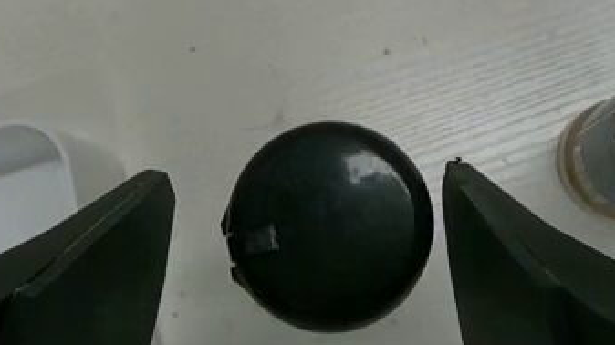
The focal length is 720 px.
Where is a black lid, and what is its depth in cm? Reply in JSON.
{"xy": [329, 219], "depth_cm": 13.9}
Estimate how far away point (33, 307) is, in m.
0.081
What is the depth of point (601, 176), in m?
0.198
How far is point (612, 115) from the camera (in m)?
0.179
